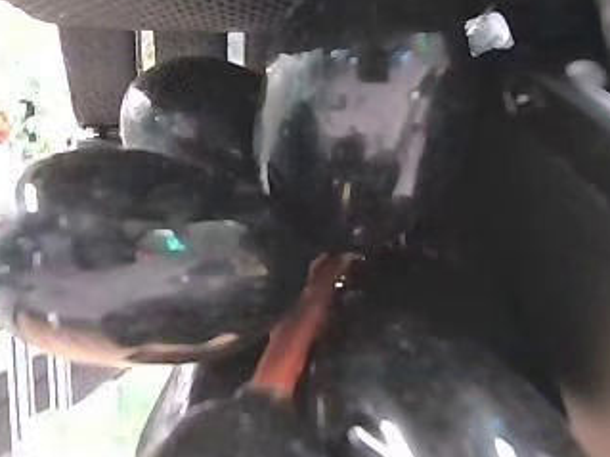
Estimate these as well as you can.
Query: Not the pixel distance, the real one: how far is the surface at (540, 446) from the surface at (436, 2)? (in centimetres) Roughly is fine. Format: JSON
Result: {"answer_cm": 5}
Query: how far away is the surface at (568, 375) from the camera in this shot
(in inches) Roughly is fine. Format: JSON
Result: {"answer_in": 3}
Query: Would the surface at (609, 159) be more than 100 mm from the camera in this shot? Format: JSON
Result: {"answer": false}
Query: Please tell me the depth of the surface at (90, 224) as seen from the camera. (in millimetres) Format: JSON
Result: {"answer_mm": 62}
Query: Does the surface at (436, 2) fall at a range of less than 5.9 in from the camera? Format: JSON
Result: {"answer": true}
